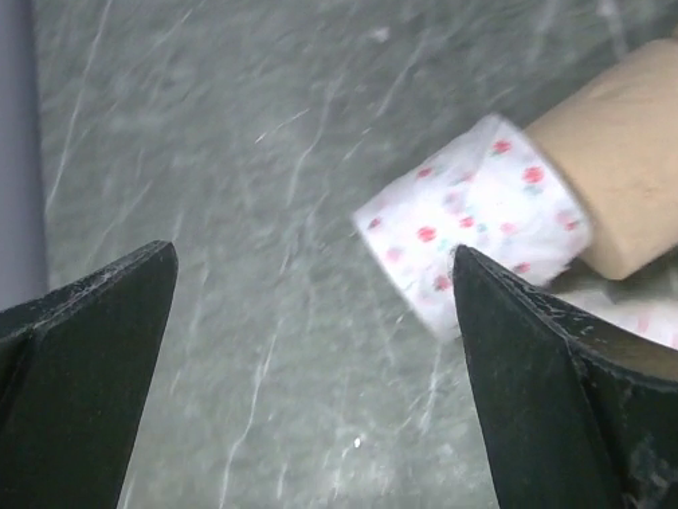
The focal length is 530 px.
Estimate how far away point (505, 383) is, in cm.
10.5
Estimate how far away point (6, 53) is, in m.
0.48
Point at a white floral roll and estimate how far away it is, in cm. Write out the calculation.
Position in the image: (488, 194)
Edge pixels: (394, 286), (554, 172)
Size in the image = sqrt((554 - 394)**2 + (286 - 172)**2) = 196 px
Actual size ~ 11.2 cm
Distance from the camera = focal length * actual size / size in the image = 530 * 11.2 / 196 = 30.3 cm
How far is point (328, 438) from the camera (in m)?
0.41
